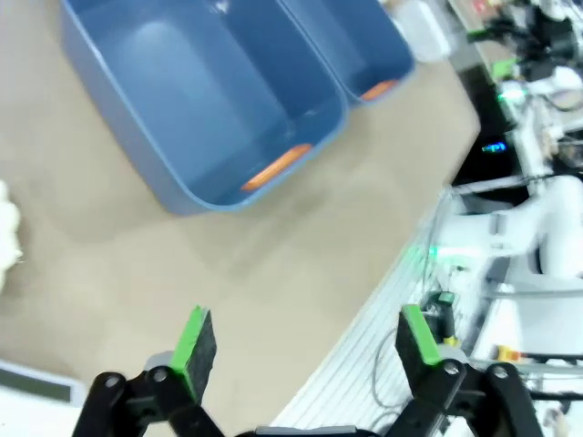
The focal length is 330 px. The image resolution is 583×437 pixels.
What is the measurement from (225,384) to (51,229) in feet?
0.764

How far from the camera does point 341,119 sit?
1.046 ft

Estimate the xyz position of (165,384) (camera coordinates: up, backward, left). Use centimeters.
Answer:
(-5.0, -8.9, 3.9)

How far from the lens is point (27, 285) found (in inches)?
8.67

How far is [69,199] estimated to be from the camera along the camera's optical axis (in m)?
0.252

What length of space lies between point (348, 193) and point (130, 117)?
1.008 ft

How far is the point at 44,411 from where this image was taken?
0.205 metres

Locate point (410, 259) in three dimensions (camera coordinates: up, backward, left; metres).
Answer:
(-0.086, -0.746, -0.282)

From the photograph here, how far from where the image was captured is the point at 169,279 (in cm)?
30.1

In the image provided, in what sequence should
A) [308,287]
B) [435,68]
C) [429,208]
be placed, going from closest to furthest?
[308,287] < [429,208] < [435,68]

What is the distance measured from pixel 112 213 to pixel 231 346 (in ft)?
0.594

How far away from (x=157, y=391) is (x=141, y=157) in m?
0.209

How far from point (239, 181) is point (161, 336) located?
17.7cm

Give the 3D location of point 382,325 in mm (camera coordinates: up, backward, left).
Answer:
(-222, -678, -198)

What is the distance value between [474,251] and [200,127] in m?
0.701

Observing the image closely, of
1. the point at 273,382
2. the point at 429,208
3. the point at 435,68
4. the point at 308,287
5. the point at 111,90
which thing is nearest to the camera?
the point at 111,90

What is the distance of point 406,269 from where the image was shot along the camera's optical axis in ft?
2.421

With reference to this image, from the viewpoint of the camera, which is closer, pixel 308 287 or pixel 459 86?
pixel 308 287

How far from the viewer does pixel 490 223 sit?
692mm

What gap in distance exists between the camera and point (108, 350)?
25.7 cm

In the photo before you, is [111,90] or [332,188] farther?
[332,188]

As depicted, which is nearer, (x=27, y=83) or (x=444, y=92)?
(x=27, y=83)

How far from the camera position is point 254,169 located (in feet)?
1.171
